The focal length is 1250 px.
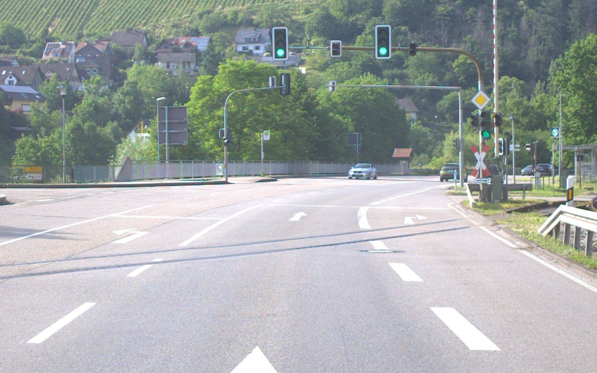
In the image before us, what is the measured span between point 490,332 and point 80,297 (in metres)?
4.86

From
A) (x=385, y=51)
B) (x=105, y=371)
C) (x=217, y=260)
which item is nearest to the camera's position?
(x=105, y=371)

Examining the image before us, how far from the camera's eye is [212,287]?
15499 millimetres

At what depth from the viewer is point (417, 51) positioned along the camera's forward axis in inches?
1942

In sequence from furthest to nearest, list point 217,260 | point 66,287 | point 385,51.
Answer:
point 385,51 → point 217,260 → point 66,287

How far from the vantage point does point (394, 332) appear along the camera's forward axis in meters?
11.6

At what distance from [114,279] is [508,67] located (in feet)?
120

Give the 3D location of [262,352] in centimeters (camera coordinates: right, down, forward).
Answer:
(-30, 136, 1028)

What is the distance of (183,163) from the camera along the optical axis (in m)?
78.6

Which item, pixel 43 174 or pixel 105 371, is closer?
pixel 105 371

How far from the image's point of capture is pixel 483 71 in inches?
1916

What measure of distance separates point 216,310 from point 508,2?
39824 mm

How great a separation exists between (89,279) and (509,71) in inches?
1448

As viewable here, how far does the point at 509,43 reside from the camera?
167 feet

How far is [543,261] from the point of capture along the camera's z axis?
21.0 meters

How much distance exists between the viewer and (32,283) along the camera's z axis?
1555 centimetres

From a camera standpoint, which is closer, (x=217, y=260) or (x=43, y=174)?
(x=217, y=260)

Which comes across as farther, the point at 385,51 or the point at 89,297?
the point at 385,51

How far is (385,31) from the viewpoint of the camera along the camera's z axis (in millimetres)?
49116

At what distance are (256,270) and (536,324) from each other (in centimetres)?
625

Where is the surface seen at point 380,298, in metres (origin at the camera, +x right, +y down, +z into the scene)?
(0.95, 1.29, 14.55)

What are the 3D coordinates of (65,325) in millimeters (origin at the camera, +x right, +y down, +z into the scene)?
(-2191, 1295, 11731)

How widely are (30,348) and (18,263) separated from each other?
8669mm
